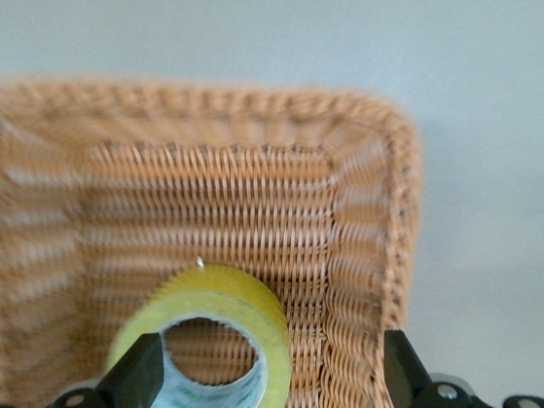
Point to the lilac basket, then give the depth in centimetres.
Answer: no lilac basket visible
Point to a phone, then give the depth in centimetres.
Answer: no phone in this image
